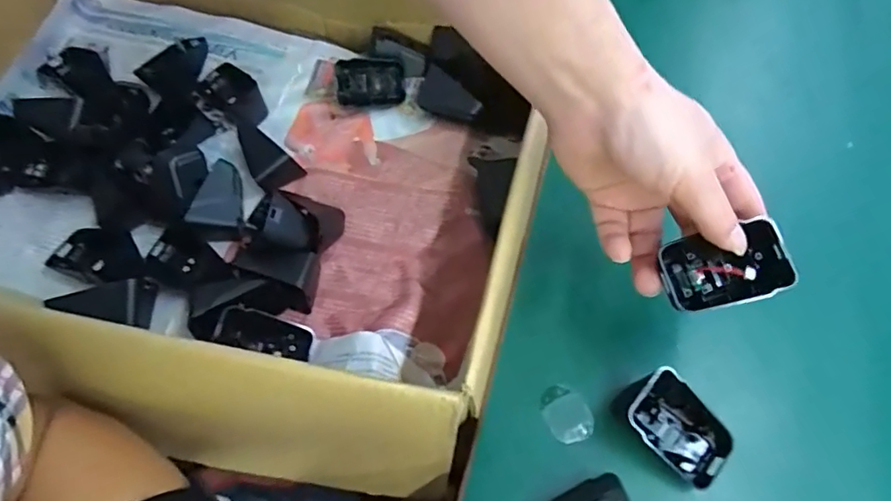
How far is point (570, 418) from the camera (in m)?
0.34
